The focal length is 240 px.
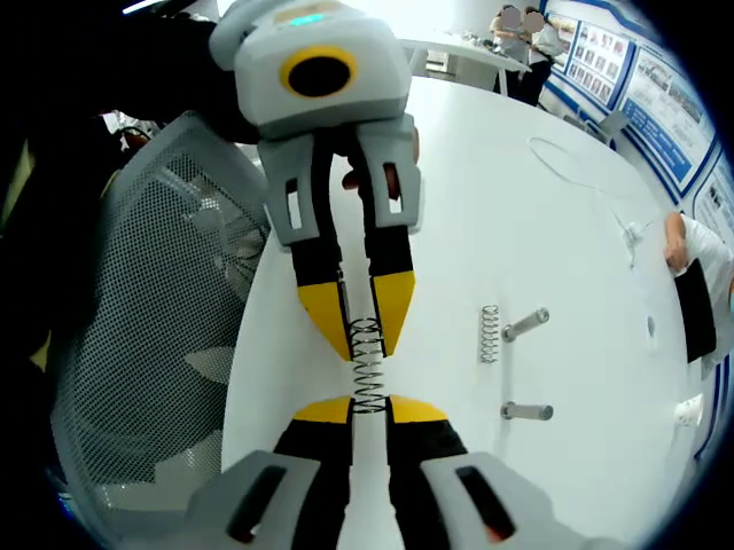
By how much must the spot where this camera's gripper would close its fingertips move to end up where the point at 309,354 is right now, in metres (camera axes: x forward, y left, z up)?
(0.071, 0.057, 0.000)

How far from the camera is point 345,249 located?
24.0 cm

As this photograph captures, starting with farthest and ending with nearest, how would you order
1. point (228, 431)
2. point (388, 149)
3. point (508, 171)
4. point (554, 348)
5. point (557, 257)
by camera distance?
point (508, 171), point (557, 257), point (554, 348), point (228, 431), point (388, 149)

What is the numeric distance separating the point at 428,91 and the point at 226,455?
0.746 meters

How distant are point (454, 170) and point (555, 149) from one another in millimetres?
332

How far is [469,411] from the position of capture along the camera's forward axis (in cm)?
17.2

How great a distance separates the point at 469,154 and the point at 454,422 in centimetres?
36.0

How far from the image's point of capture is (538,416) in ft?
0.392

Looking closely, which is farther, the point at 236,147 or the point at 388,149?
the point at 236,147

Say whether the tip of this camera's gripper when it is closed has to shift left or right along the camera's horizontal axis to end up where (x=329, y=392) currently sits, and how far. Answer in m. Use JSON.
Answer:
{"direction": "left", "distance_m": 0.038}

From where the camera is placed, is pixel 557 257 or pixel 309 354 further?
pixel 557 257

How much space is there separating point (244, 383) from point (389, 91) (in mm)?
236

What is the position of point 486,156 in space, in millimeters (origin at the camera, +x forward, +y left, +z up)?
(316, -185, 202)

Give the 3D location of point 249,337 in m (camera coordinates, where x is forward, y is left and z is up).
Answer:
(0.202, 0.114, -0.051)

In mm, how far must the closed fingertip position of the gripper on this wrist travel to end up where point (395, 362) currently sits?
69

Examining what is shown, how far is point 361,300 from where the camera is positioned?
21.7 cm

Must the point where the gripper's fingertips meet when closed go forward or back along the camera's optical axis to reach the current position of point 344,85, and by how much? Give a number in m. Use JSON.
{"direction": "back", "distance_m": 0.055}

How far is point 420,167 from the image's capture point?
29.5 centimetres

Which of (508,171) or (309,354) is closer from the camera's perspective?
(309,354)

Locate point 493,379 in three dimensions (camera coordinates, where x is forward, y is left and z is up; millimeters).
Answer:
(183, -109, -86)

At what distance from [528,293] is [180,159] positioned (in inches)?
15.28

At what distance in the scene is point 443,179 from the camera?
0.286 m

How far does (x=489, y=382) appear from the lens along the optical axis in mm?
182

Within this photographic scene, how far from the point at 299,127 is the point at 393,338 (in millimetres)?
118

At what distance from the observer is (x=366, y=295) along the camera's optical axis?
0.219 m

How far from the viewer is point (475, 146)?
0.327 meters

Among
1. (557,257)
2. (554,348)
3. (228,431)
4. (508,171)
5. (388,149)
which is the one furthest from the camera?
(508,171)
